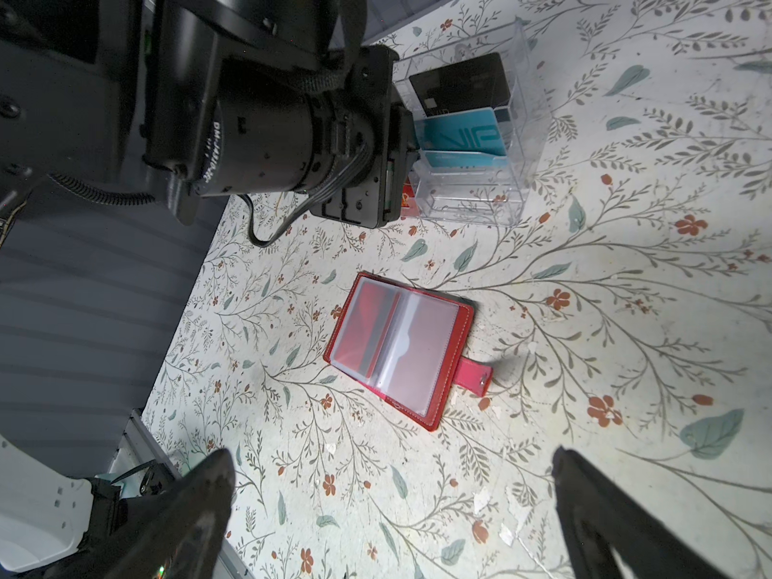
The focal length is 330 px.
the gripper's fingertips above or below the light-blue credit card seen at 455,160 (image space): Below
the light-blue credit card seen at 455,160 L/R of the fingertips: Right
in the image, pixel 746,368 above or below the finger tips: Above
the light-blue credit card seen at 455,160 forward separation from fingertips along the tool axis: 262 mm
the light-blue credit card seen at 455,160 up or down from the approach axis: Up
